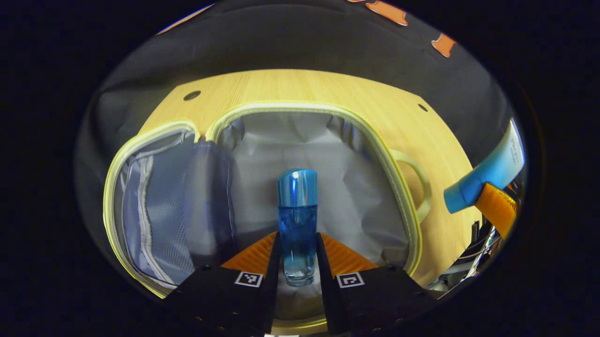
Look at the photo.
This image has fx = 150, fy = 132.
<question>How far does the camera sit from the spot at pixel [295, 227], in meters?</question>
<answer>0.128</answer>
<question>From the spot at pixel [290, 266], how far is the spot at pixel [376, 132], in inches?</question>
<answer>8.5</answer>
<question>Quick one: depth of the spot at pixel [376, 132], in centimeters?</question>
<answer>18.5</answer>
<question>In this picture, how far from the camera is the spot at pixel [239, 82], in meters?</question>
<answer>0.359</answer>
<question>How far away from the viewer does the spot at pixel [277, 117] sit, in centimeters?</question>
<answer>21.1</answer>
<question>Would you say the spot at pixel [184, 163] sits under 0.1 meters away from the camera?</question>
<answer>no</answer>
